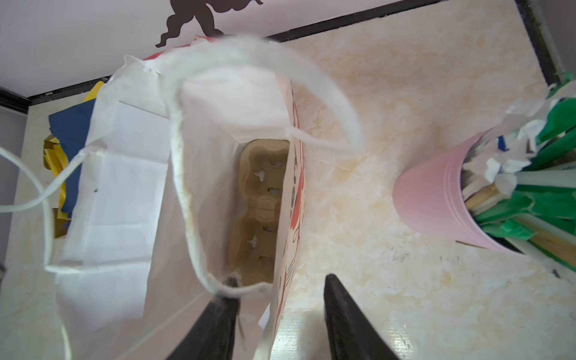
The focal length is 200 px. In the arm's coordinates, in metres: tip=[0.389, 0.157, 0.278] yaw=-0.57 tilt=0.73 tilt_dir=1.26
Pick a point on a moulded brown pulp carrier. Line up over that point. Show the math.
Moulded brown pulp carrier: at (262, 199)
Going straight down, the gripper lands at: (284, 276)
Offset right in the image ≈ -0.077 m
Offset up in the image ≈ 0.060 m
Image right, in the arm's axes = (cos(yaw), sin(yaw)) = (cos(-0.57), sin(-0.57)) = (0.842, -0.540)
Image up, in the arm's axes = (-sin(yaw), cos(yaw)) = (0.540, 0.842)
Move = offset right · image right + offset up · image up = -0.077 · (0.842, -0.540) + 0.060 · (0.540, 0.842) = (-0.032, 0.092) m
New position = tip + move = (0.389, 0.157) + (-0.032, 0.092) = (0.357, 0.249) m
Length of the move = √((-0.032)² + 0.092²) = 0.097 m
Lined up to begin with (within 0.02 m)? 0.097 ≥ 0.02, so no
